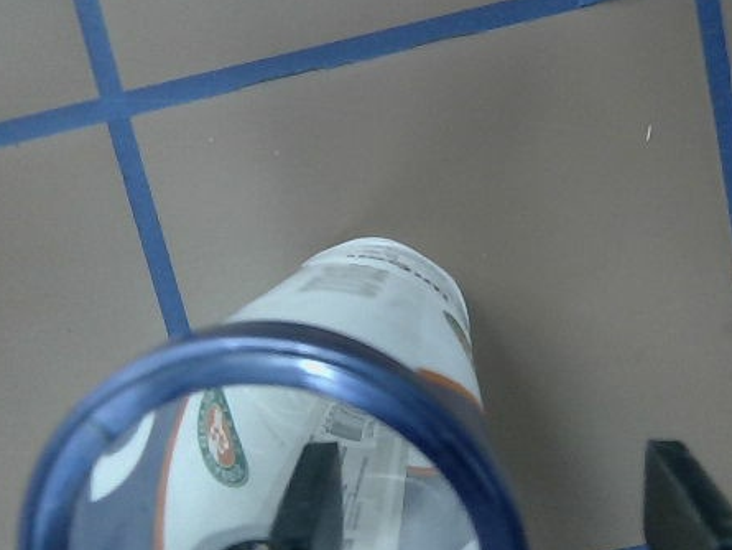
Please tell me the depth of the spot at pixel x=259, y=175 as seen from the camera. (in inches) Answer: 12.7
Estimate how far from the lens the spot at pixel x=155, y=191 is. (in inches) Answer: 12.9
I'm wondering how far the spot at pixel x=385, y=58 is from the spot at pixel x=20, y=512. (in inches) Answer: 9.9
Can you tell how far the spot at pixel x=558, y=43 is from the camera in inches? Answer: 11.9
